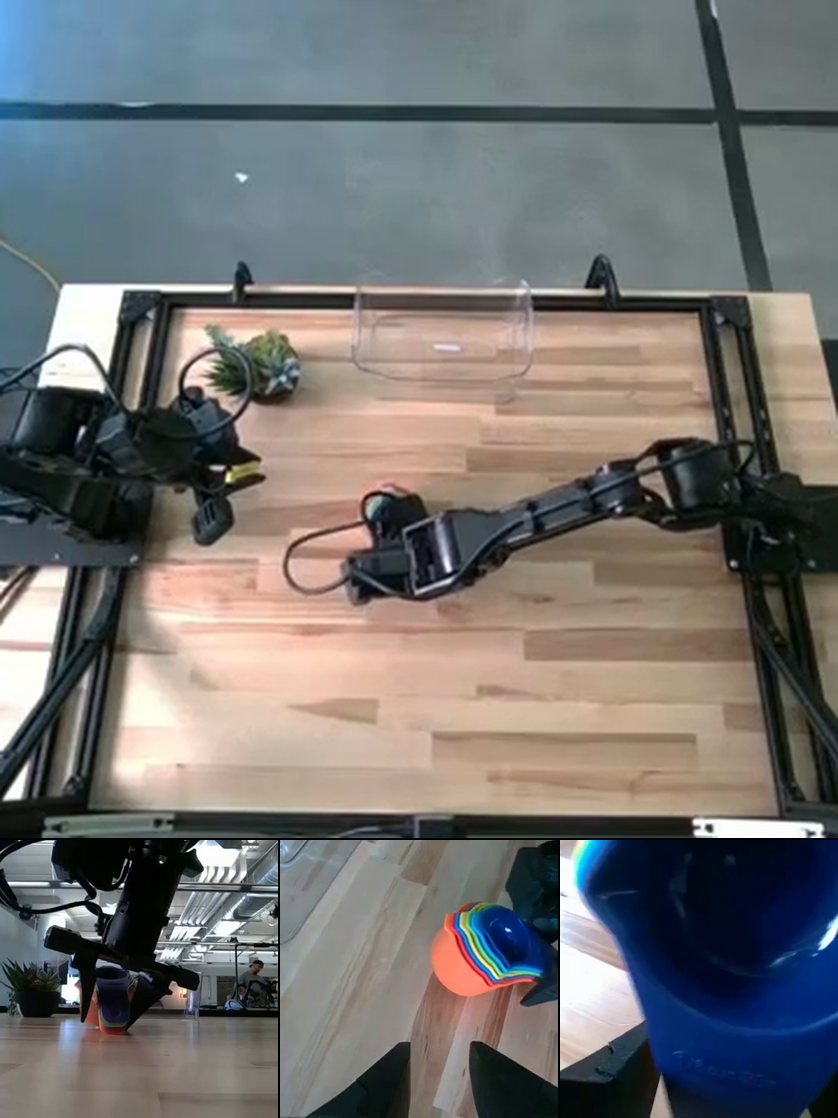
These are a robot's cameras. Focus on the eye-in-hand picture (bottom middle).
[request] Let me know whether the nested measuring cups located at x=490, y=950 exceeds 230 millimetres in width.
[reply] No
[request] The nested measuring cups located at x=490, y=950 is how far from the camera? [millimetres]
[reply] I'd estimate 253 millimetres.
